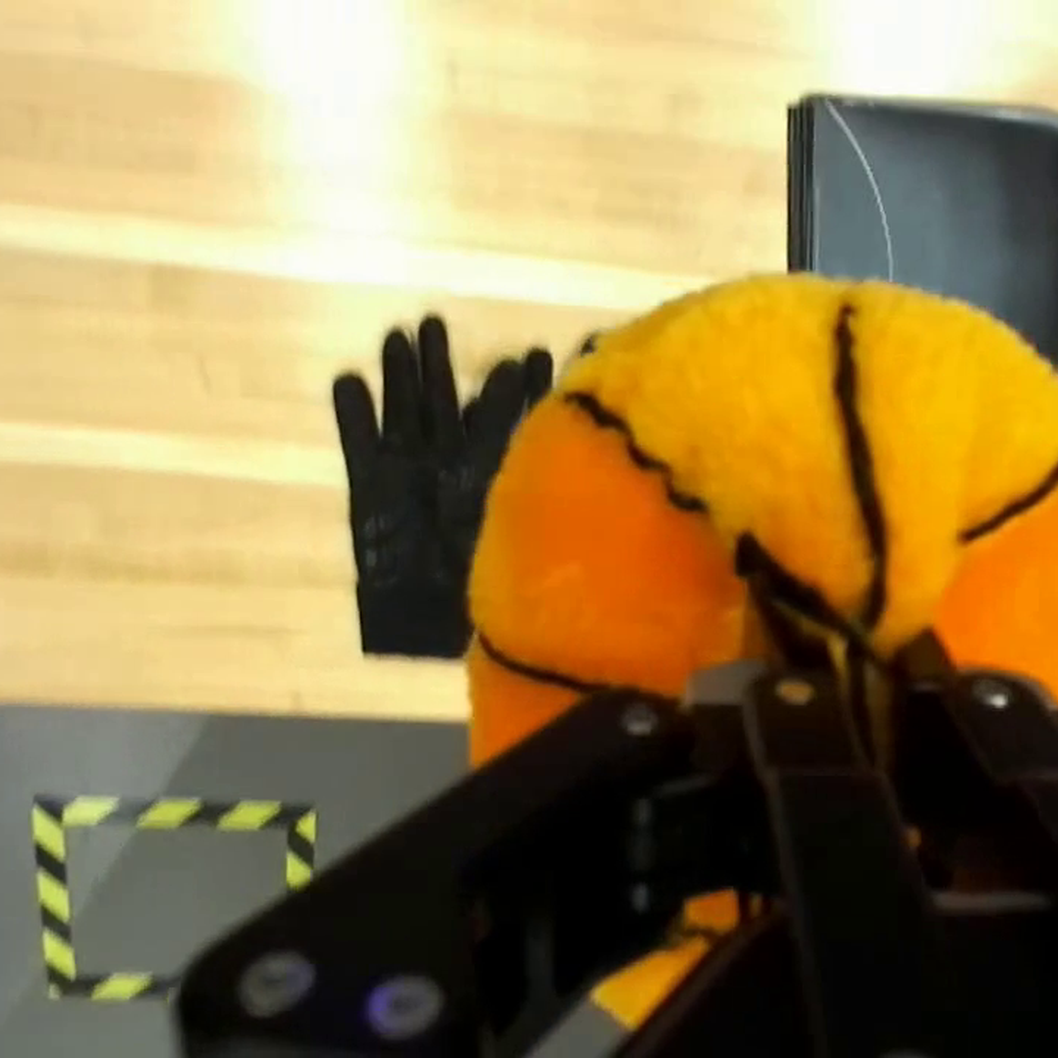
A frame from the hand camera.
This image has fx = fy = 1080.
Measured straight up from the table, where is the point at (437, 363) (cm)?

2 centimetres

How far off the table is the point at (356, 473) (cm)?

2 centimetres

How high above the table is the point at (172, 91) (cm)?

0 centimetres

